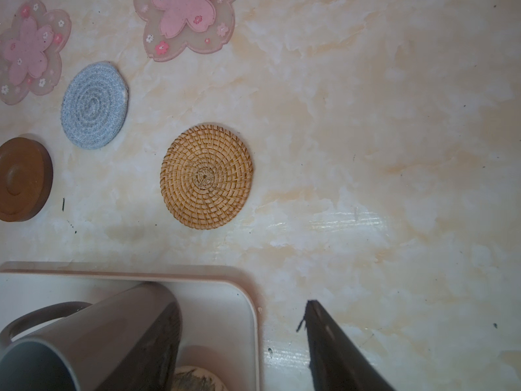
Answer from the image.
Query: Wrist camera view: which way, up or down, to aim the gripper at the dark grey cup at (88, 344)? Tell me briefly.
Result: Down in the wrist-cam view.
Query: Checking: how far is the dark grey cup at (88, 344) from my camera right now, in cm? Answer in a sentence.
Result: The camera is 14.4 centimeters from the dark grey cup at (88, 344).
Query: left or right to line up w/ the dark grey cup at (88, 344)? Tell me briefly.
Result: Looks like left.
